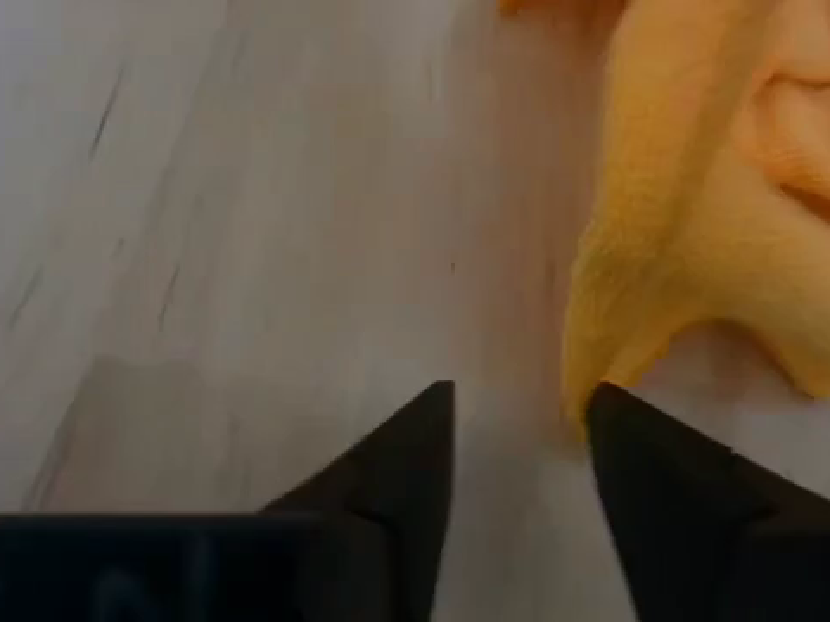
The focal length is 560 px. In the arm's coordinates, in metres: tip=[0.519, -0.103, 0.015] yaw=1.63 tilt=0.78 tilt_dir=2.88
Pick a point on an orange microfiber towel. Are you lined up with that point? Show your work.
Orange microfiber towel: pixel (815, 123)
Spot straight below the gripper: (521, 419)
Gap right in the image ≈ 0.066 m
Gap up in the image ≈ 0.069 m
Image right, in the arm's axes = (cos(yaw), sin(yaw)) = (cos(1.63), sin(1.63)) = (-0.059, 0.998)
Image up, in the arm's axes = (-sin(yaw), cos(yaw)) = (-0.998, -0.059)
Move = gap right · image right + gap up · image up = 0.066 · (-0.059, 0.998) + 0.069 · (-0.998, -0.059) = (-0.073, 0.062) m
Goal = tip + move = (0.519, -0.103) + (-0.073, 0.062) = (0.446, -0.041) m
Length of the move = √((-0.073)² + 0.062²) = 0.096 m
Lined up (within 0.02 m)? 0.096 ≥ 0.02, so no
